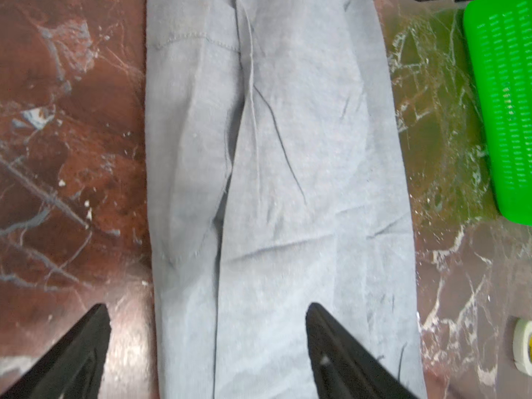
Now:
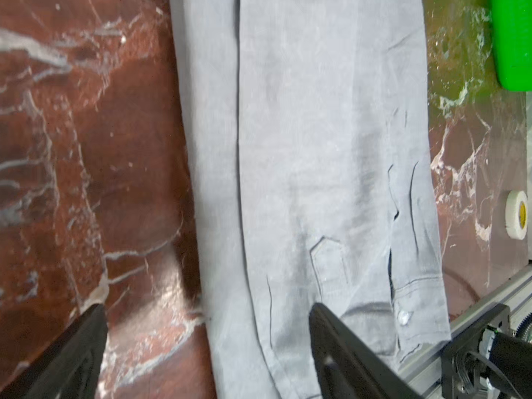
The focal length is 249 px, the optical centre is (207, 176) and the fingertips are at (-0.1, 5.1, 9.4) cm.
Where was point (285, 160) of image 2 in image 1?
out of view
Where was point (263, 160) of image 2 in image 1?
out of view
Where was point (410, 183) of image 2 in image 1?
[398, 367]
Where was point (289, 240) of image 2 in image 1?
out of view
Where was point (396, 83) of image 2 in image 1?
[382, 269]
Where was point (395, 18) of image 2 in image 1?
[381, 206]
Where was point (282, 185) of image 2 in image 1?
out of view
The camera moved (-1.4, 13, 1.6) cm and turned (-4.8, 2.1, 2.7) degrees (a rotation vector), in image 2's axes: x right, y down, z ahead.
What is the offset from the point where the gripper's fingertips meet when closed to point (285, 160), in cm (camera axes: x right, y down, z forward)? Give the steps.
Match in image 1: out of view, so can't triangulate
Depth by eye ≈ 14.9 cm
Right of the camera = (x - centre x) × depth / focal length = (285 - 207) × 14.9 / 249 = 4.7 cm
Down from the camera = (y - centre y) × depth / focal length = (160 - 176) × 14.9 / 249 = -1.0 cm
Offset = (right, down, depth) - fingertips = (4.7, -1.0, 14.9) - (-0.1, 5.1, 9.4) = (4.8, -6.1, 5.5) cm
Would the fingertips close on that exact spot? no
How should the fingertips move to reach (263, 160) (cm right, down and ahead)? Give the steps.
Match in image 1: out of view, so can't triangulate
Depth by eye ≈ 14.2 cm
Right of the camera = (x - centre x) × depth / focal length = (263 - 207) × 14.2 / 249 = 3.2 cm
Down from the camera = (y - centre y) × depth / focal length = (160 - 176) × 14.2 / 249 = -0.9 cm
Offset = (right, down, depth) - fingertips = (3.2, -0.9, 14.2) - (-0.1, 5.1, 9.4) = (3.3, -6.0, 4.8) cm
Would the fingertips close on that exact spot? no
